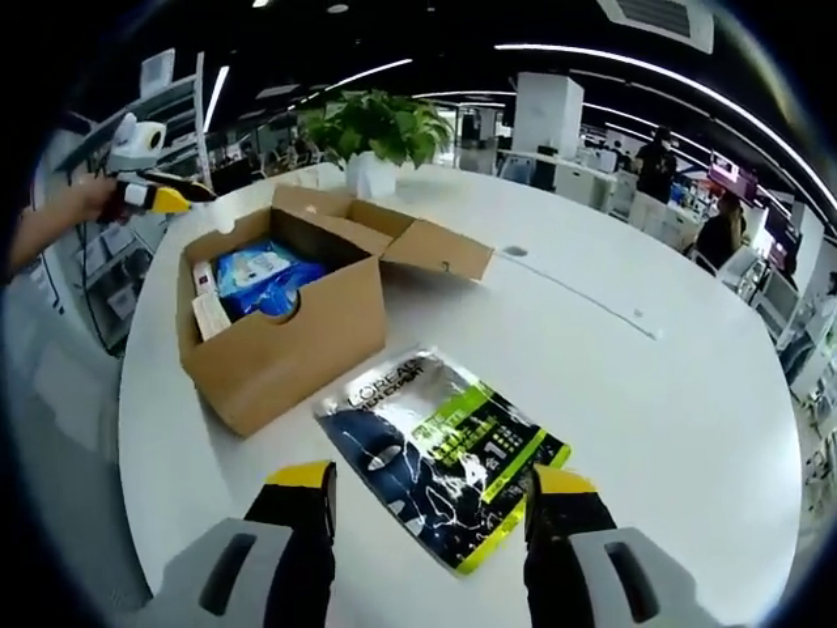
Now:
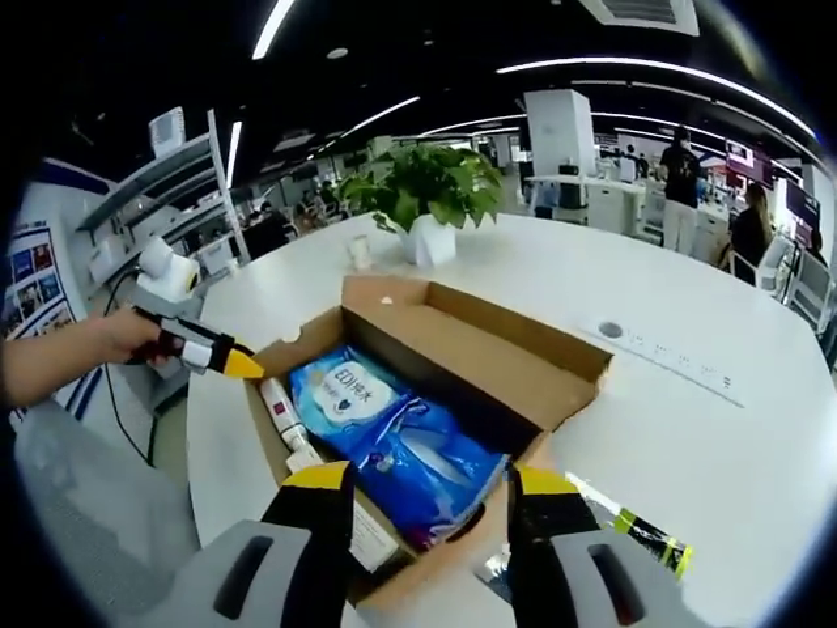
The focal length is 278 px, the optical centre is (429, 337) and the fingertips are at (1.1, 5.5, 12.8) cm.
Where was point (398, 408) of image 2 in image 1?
[286, 270]
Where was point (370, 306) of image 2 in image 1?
[295, 208]
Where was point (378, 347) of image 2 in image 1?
[292, 238]
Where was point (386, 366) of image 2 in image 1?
[294, 252]
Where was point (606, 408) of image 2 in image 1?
[485, 302]
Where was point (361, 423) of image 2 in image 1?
[257, 282]
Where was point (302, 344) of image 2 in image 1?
[234, 235]
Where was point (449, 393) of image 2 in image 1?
[327, 256]
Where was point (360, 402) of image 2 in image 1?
[264, 272]
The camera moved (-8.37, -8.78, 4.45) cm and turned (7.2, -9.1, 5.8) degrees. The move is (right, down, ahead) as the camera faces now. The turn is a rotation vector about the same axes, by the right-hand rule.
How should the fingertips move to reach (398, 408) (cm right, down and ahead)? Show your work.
Match in image 1: (286, 270)
Lens distortion: too large to triangulate
Depth ≈ 24.5 cm
Right of the camera ≈ -2.8 cm
Down from the camera ≈ 6.5 cm
From the fingertips = (right, down, depth) − fingertips = (-2.8, 6.5, 24.5) − (1.1, 5.5, 12.8) = (-3.9, 1.0, 11.7) cm
Between the fingers? no
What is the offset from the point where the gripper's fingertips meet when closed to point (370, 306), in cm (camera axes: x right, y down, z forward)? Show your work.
Match in image 1: (295, 208)
Lens distortion: too large to triangulate
Depth ≈ 36.0 cm
Right of the camera ≈ -7.8 cm
Down from the camera ≈ -4.0 cm
From the fingertips = (right, down, depth) − fingertips = (-7.8, -4.0, 36.0) − (1.1, 5.5, 12.8) = (-8.9, -9.5, 23.2) cm
Between the fingers? no
